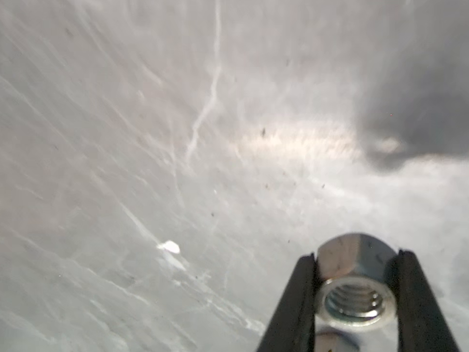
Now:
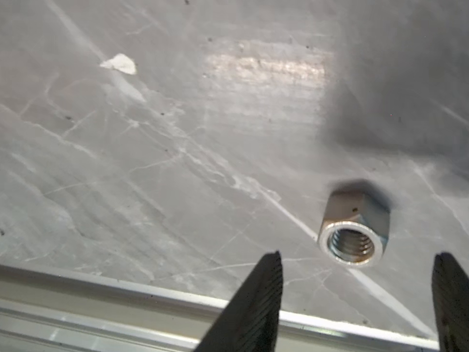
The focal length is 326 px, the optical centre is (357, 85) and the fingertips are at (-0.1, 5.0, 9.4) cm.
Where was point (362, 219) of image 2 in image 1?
out of view
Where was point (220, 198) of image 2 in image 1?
[237, 335]
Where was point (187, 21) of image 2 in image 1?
[213, 225]
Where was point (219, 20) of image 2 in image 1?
[233, 225]
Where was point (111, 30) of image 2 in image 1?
[164, 228]
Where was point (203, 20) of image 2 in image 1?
[223, 224]
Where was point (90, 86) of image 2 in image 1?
[149, 259]
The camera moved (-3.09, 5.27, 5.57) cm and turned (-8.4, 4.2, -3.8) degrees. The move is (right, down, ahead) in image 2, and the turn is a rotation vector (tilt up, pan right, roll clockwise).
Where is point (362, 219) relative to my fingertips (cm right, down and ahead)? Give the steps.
Match in image 1: out of view, so can't triangulate
Estimated depth ≈ 10.8 cm
Right of the camera ≈ 0.2 cm
Down from the camera ≈ 4.1 cm
Offset = (right, down, depth) − fingertips = (0.2, 4.1, 10.8) − (-0.1, 5.0, 9.4) = (0.3, -0.9, 1.4) cm
Between the fingers? no
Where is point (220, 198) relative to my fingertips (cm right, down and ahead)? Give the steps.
Match in image 1: (237, 335)
Lens distortion: small, but non-square pixels can throw off triangulation
Estimated depth ≈ 13.2 cm
Right of the camera ≈ -5.5 cm
Down from the camera ≈ 4.3 cm
Offset = (right, down, depth) − fingertips = (-5.5, 4.3, 13.2) − (-0.1, 5.0, 9.4) = (-5.4, -0.7, 3.8) cm
Between the fingers? no
